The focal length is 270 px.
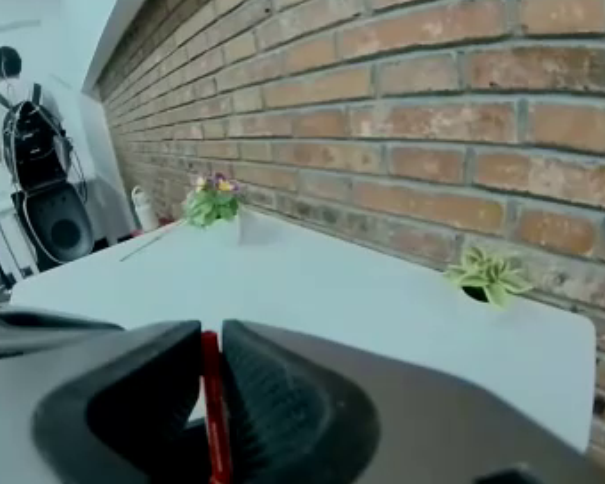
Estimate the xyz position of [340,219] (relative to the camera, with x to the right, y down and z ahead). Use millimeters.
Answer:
(71, -40, 516)

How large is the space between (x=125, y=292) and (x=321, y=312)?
320 millimetres

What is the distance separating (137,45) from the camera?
0.754 metres

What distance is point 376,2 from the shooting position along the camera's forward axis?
0.291 metres

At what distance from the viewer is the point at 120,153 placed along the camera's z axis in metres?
1.576

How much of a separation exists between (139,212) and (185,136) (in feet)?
1.642

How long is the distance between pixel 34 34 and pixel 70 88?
56.8cm

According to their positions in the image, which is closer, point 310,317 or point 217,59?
point 310,317

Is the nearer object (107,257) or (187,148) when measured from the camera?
(107,257)

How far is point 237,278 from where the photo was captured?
437 millimetres

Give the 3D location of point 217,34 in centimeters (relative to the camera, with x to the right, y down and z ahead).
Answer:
(-16.8, -48.2, 48.6)

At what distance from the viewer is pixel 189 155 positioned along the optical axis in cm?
82.1

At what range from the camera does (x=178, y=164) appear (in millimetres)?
904

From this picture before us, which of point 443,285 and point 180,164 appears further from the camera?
point 180,164

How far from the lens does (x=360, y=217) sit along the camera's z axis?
19.12 inches

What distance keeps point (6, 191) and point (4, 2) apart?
160.8cm

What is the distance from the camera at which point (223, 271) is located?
455mm

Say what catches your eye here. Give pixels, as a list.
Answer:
- red marker [214, 431]
